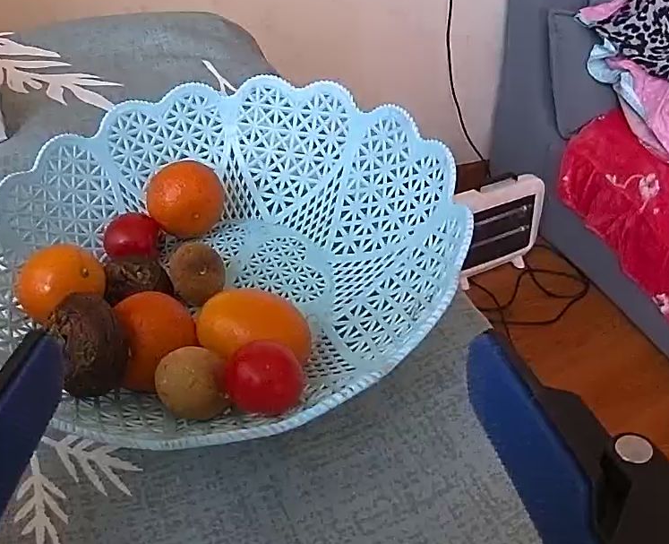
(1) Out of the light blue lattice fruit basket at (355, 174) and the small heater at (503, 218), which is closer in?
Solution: The light blue lattice fruit basket
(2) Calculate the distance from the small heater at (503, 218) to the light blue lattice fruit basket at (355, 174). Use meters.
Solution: 1.12 m
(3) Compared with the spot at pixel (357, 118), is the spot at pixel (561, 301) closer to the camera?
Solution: No
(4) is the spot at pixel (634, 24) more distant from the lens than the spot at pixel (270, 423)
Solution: Yes
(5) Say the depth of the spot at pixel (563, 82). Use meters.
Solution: 1.28 m
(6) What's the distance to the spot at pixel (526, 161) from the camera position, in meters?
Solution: 1.50 m
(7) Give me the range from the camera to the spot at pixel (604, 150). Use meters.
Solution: 1.21 m
